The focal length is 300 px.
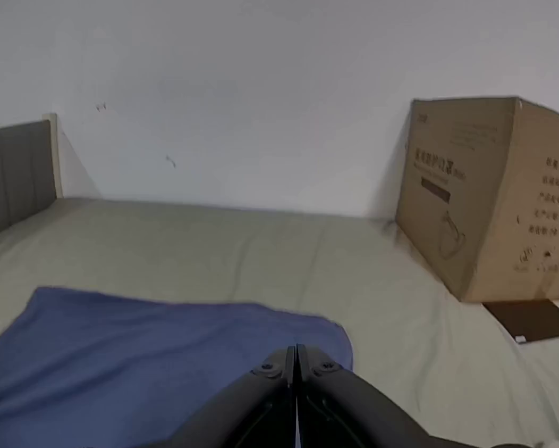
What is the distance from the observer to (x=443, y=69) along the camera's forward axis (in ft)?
3.165

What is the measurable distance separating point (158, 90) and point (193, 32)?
0.855ft

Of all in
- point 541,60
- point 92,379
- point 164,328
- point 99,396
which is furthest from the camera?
point 541,60

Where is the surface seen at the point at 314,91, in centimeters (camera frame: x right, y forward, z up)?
(12.3, 103.6, 48.5)

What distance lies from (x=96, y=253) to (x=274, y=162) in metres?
0.704

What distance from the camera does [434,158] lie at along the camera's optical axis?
2.797 feet

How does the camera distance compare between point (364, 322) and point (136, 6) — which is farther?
point (136, 6)

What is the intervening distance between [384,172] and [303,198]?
0.341 m

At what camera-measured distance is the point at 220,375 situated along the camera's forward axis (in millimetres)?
421

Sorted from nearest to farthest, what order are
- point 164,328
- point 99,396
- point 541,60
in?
point 99,396 → point 164,328 → point 541,60

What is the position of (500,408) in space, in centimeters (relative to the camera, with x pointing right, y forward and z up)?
(34.5, 33.4, -30.0)

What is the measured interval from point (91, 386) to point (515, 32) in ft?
5.731

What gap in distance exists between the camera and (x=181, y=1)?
3.014 ft

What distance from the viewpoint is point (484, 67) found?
36.93 inches

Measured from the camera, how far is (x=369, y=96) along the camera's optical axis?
3.382ft

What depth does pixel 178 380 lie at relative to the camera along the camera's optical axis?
1.322 ft

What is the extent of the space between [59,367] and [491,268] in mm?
893

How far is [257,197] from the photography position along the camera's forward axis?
119.0 centimetres

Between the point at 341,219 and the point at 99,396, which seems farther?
the point at 341,219

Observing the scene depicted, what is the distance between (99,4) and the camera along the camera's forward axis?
0.909 m

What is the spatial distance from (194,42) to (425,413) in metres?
1.267

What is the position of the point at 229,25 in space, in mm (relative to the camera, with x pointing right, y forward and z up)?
(-196, 956, 728)

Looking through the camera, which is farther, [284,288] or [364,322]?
[284,288]
